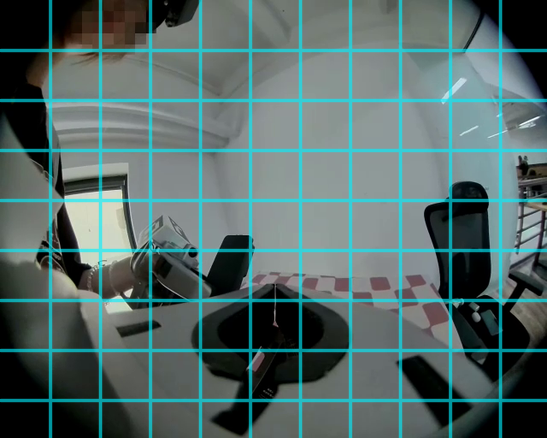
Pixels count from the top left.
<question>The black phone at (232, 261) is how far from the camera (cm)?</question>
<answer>15.0 cm</answer>
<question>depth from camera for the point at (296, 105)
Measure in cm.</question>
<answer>92.8 cm</answer>
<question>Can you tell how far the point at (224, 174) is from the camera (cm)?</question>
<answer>156.5 cm</answer>
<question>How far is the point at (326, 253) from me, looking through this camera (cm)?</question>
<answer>106.6 cm</answer>
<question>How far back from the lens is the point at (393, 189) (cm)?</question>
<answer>71.3 cm</answer>
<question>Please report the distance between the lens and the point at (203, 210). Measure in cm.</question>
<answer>144.4 cm</answer>
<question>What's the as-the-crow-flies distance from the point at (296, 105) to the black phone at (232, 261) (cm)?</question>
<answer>134.8 cm</answer>
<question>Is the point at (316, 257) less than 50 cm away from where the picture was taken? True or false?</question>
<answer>False</answer>
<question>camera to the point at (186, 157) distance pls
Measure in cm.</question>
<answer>128.3 cm</answer>
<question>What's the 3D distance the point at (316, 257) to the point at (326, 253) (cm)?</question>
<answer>10.2 cm</answer>
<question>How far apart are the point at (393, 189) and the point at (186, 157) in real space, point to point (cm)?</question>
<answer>204.7 cm</answer>
